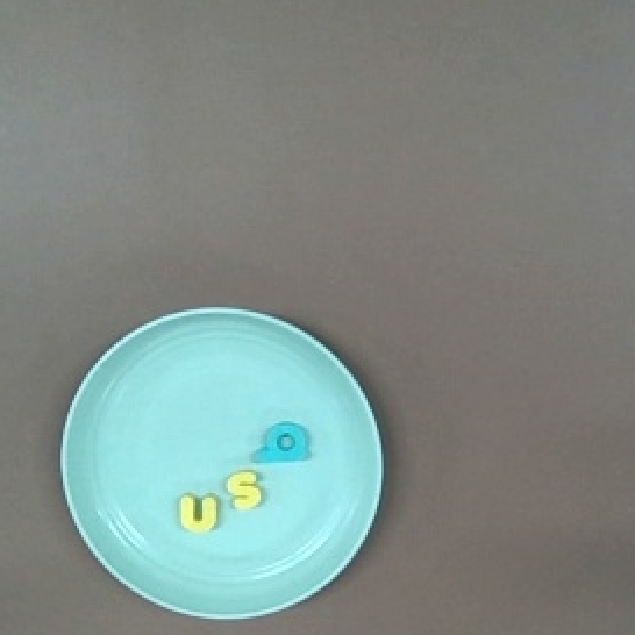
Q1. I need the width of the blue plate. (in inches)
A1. 7.8

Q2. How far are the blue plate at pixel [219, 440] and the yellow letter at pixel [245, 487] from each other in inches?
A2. 1.3

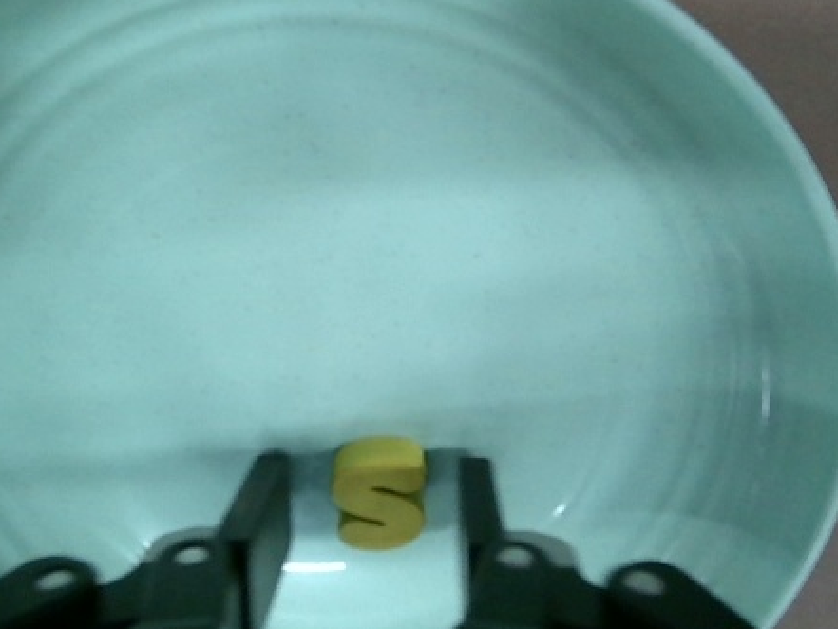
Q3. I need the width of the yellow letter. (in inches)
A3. 0.7

